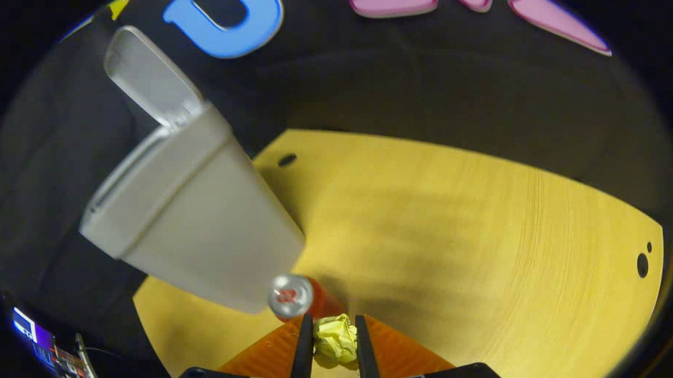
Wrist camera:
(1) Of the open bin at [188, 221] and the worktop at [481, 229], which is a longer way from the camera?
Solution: Looks like the worktop.
